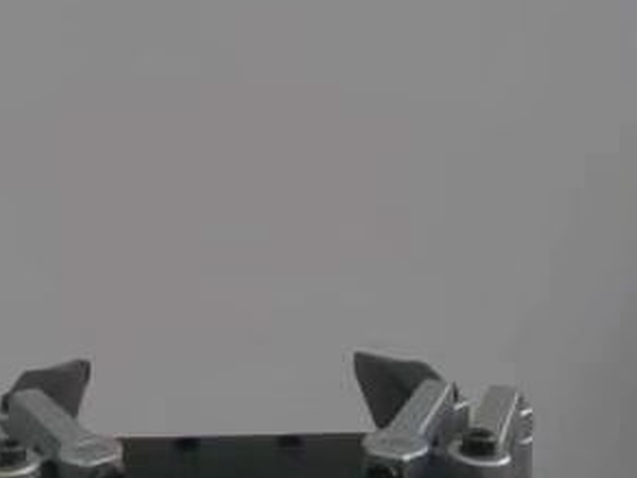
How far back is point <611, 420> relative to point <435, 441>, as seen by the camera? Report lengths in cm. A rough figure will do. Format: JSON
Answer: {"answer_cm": 38}
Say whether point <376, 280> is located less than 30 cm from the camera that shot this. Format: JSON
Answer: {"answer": false}
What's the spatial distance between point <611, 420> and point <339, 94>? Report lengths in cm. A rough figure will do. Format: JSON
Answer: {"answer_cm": 30}
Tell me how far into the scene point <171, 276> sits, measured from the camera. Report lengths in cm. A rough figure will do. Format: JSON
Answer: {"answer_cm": 49}
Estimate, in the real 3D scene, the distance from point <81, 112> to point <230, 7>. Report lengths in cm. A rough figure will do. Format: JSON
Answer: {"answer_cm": 13}
